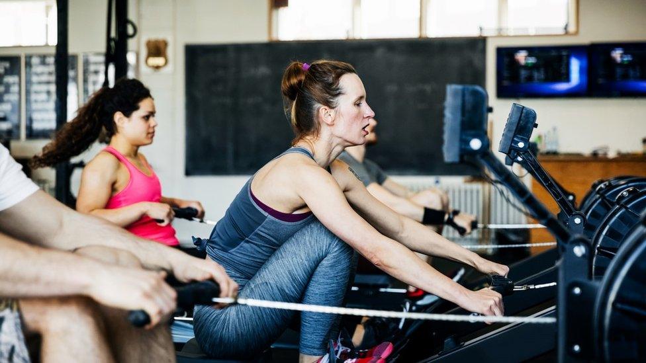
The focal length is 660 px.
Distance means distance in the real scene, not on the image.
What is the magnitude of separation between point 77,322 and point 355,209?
1.13m

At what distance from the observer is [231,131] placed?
697 cm

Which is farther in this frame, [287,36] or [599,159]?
[287,36]

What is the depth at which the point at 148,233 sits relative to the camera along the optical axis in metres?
2.83

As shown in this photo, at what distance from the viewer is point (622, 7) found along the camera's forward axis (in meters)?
6.46

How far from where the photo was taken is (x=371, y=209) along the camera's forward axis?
2.09 meters

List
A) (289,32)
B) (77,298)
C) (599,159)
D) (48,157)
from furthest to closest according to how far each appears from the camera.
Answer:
(289,32), (599,159), (48,157), (77,298)

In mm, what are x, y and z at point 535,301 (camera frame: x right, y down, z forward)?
(832, 468, 2596)

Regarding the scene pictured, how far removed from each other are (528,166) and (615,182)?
105 centimetres

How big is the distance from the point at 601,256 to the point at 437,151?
4608 millimetres

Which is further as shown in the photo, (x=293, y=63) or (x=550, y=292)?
(x=550, y=292)

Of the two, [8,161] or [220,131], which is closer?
[8,161]

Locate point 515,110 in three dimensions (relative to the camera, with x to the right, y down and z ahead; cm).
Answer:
(60, -22, 206)

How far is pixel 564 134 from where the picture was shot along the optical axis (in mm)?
6535

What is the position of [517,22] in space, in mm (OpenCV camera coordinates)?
(1947, -1592, 6652)

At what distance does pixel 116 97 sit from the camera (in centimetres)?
299

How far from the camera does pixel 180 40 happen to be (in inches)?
280

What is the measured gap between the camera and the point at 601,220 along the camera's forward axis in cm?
228

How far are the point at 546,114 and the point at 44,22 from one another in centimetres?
545

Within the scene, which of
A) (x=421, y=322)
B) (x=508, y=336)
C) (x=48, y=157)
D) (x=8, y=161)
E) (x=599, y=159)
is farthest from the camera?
(x=599, y=159)

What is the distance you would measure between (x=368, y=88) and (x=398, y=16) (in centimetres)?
79

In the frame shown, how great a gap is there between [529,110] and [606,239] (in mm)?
503

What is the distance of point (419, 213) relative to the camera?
314 cm
